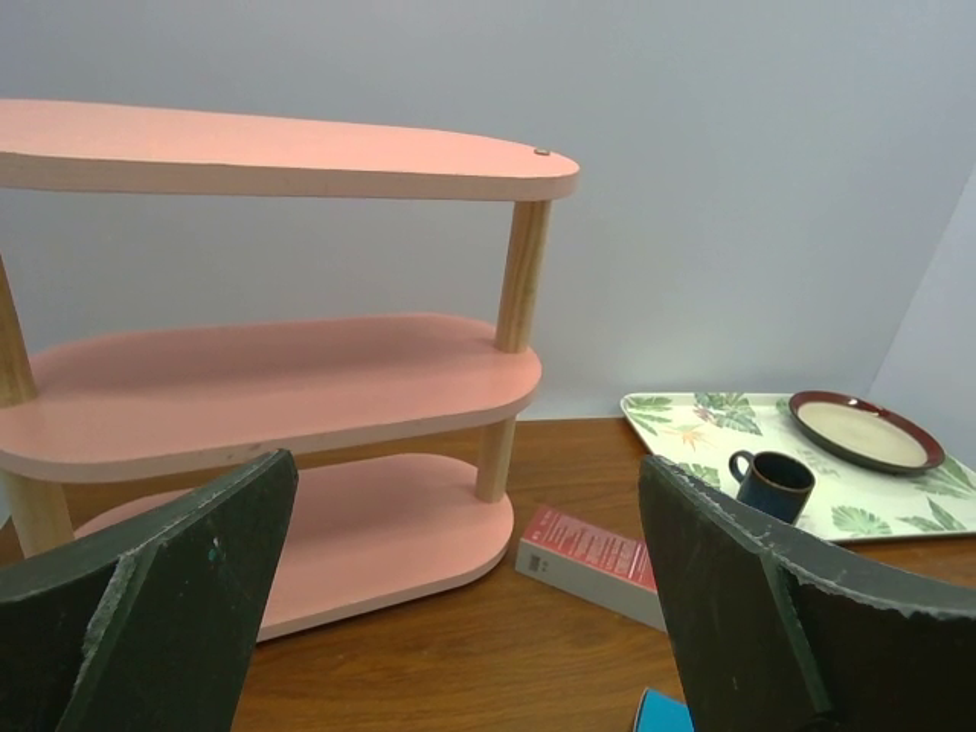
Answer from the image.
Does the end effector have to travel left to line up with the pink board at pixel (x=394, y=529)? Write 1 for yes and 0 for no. 1
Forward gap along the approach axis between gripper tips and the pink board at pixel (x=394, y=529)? Roughly 17.3 cm
